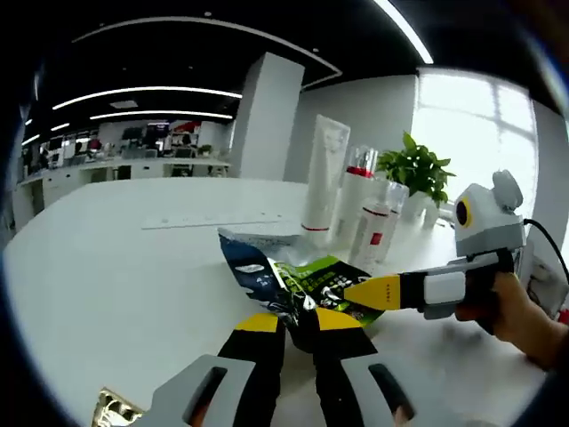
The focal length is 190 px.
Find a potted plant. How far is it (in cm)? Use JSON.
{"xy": [413, 166], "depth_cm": 63.5}
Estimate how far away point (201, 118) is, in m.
3.822
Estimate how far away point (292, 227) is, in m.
0.337
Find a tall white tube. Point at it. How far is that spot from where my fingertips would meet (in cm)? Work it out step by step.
Where the fingertips would meet: pixel (289, 296), depth ~ 12.4 cm
Tall white tube: pixel (331, 133), depth ~ 22.1 cm
Forward = object depth - fingertip depth = 22.1 - 12.4 = 9.7 cm
Right of the fingertips ~ 5.1 cm
Down from the fingertips ~ -16.7 cm
Straight-line distance = sqrt(forward**2 + right**2 + down**2) = sqrt(9.7**2 + 5.1**2 + (-16.7)**2) = 20.0 cm
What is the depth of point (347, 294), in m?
0.134
